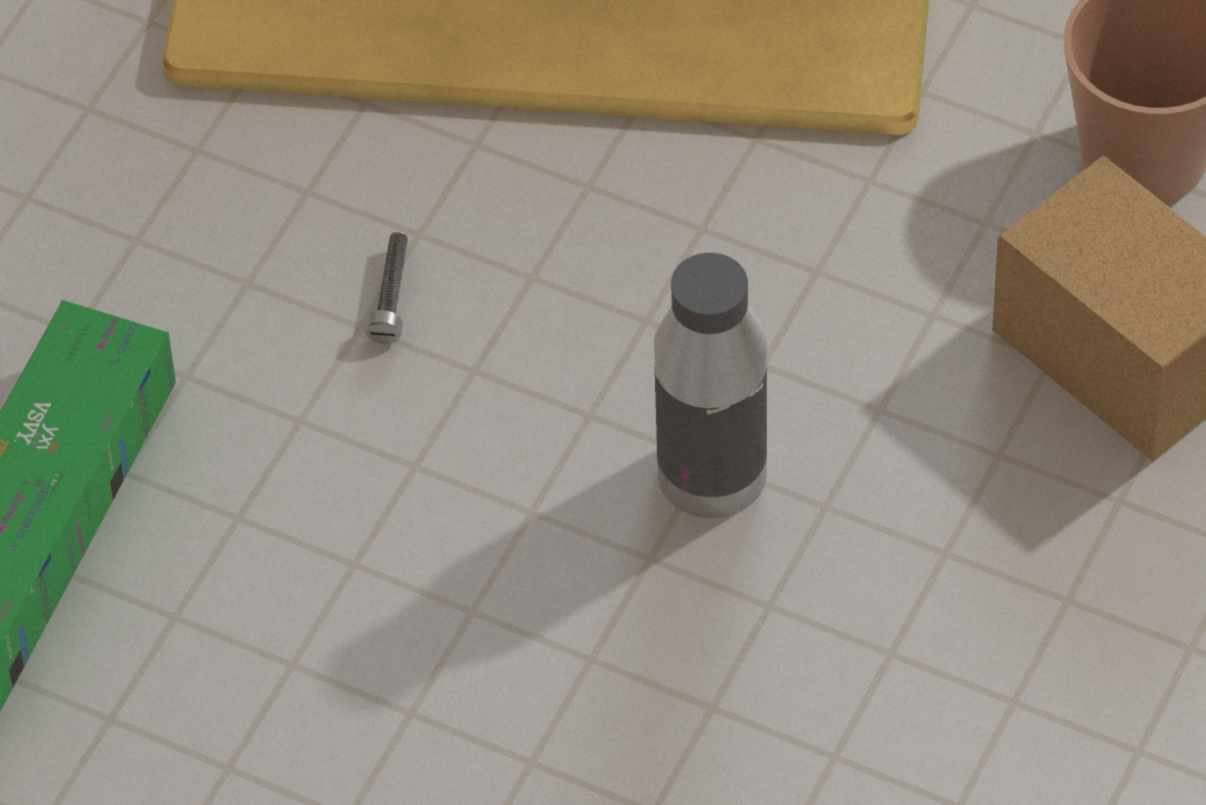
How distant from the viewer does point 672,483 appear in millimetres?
2183

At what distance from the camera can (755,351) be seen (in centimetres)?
212.0

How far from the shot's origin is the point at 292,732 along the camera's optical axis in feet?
7.009

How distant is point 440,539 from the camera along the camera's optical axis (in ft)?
7.180

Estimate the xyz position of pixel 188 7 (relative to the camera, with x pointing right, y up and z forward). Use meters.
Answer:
(-0.179, 0.171, 2.339)

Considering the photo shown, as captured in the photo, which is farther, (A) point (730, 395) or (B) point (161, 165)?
(B) point (161, 165)

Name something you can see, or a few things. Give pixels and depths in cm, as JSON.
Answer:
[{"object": "bottle", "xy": [710, 390], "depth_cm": 212.0}]

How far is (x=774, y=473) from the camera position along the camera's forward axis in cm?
220.3

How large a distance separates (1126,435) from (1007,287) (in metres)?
0.078

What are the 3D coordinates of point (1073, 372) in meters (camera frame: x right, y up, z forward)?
(0.192, 0.012, 2.209)

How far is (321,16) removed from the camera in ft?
7.659

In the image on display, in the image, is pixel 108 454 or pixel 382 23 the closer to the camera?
pixel 108 454

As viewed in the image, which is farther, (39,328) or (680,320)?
(39,328)

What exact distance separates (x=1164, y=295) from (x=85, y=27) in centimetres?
49.8

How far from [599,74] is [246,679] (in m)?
0.328

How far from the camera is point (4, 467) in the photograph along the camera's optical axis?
2.170 metres

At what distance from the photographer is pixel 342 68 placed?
231.7 cm

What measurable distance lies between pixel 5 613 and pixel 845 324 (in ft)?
1.226
